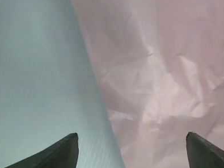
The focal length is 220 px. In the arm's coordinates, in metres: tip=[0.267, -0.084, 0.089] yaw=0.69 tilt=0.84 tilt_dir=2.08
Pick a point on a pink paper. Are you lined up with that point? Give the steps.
Pink paper: at (196, 89)
Where the gripper would land if lowered vertically: (121, 129)
Gap right in the image ≈ 0.069 m
Gap up in the image ≈ 0.036 m
Image right, in the arm's axes = (cos(yaw), sin(yaw)) = (cos(0.69), sin(0.69)) = (0.771, 0.637)
Image up, in the arm's axes = (-sin(yaw), cos(yaw)) = (-0.637, 0.771)
Move = gap right × image right + gap up × image up = 0.069 × (0.771, 0.637) + 0.036 × (-0.637, 0.771) = (0.030, 0.072) m
New position = tip + move = (0.267, -0.084) + (0.030, 0.072) = (0.297, -0.012) m
Distance to move = √(0.030² + 0.072²) = 0.078 m
Lined up (within 0.02 m)? 0.078 ≥ 0.02, so no
